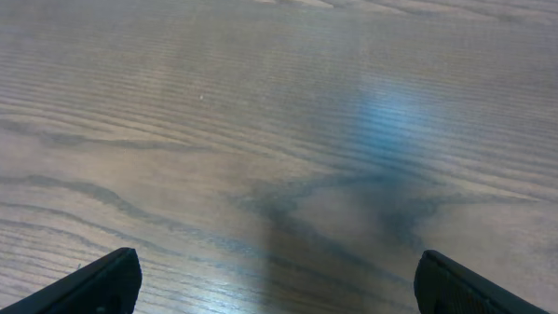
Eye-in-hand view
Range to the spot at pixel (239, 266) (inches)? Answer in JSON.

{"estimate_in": 8.3}

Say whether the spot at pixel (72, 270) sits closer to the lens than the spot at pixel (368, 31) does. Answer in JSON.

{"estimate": true}

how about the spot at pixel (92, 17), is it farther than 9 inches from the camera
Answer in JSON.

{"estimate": true}

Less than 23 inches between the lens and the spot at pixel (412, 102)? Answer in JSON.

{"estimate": true}

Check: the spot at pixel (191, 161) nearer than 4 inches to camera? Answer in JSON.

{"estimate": false}

